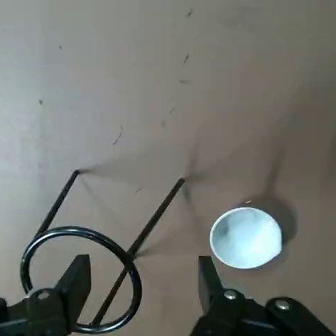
The tripod near [86, 270], the crucible near [247, 237]: which is nearer to the fingertips? Closest is the tripod.
